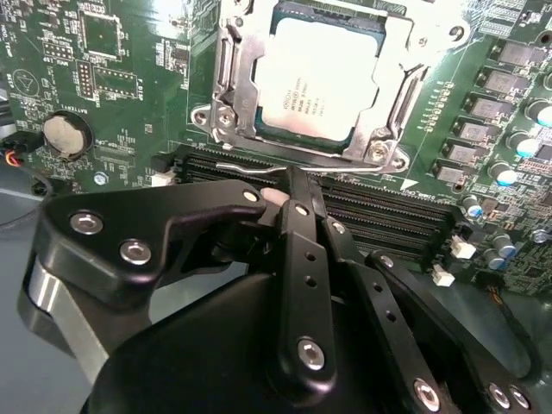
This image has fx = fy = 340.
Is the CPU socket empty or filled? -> Filled
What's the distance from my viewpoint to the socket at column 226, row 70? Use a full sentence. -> The socket at column 226, row 70 is at a depth of 14.0 cm.
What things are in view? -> Motherboard, CPU, coin battery, memory slots, capacitors, black robotic gripper
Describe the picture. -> A black robotic gripper reaches over a green motherboard with a processor in its metal-framed socket.
